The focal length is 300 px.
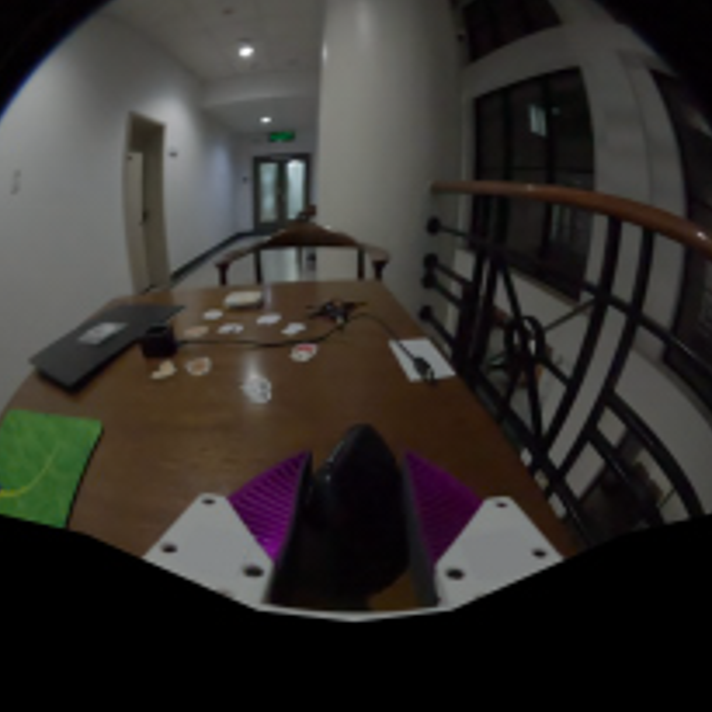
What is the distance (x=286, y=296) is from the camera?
1.940 ft

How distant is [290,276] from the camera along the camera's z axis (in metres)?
3.514

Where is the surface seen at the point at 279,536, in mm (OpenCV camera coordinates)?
(-24, 58, 83)

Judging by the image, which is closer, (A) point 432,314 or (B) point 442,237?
(B) point 442,237

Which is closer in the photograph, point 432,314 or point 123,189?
point 432,314

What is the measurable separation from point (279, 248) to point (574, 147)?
163.92 inches

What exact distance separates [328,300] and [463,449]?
15.71 inches

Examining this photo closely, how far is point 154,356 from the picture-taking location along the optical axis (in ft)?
1.199

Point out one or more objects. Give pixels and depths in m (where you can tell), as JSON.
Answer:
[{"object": "pale corridor", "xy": [217, 189], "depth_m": 4.423}, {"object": "round wooden table", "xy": [279, 411], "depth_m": 0.289}, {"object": "green mat", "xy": [36, 467]}, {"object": "dark laptop", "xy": [98, 345], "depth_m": 0.357}, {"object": "curved railing", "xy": [609, 290], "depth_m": 0.465}, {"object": "mouse", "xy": [349, 515]}]

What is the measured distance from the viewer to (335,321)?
48.6 cm

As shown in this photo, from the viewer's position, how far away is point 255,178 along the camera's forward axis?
17.940 feet

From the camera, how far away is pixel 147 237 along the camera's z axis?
2779mm

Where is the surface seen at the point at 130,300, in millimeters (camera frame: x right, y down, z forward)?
(-557, -132, 586)

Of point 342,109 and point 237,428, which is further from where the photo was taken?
point 342,109

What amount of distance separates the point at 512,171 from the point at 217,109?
16.120 feet

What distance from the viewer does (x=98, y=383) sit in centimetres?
29.6

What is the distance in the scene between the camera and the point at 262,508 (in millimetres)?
97

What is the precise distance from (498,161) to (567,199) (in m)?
5.161
